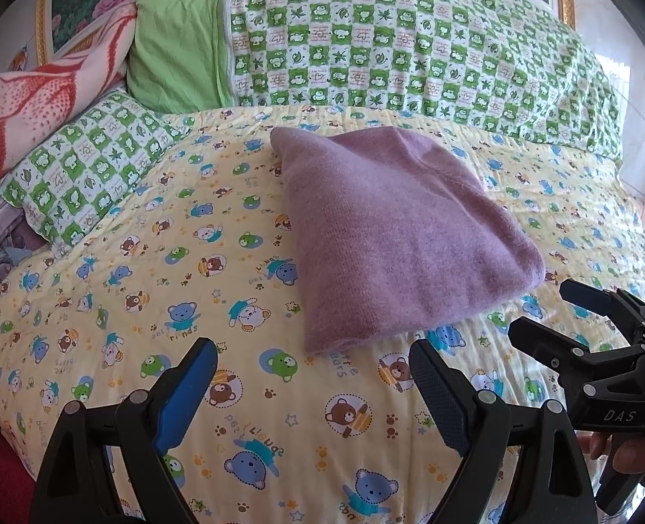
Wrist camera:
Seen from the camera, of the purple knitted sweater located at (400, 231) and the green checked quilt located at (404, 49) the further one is the green checked quilt.
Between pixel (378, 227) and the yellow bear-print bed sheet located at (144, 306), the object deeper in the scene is the yellow bear-print bed sheet located at (144, 306).
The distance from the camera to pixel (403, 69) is 41.8cm.
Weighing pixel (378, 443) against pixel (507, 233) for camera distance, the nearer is pixel (378, 443).
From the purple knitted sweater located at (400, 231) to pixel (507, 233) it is 12.3cm.
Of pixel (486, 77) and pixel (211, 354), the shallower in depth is pixel (211, 354).
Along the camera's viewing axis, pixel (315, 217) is 20.6cm out.
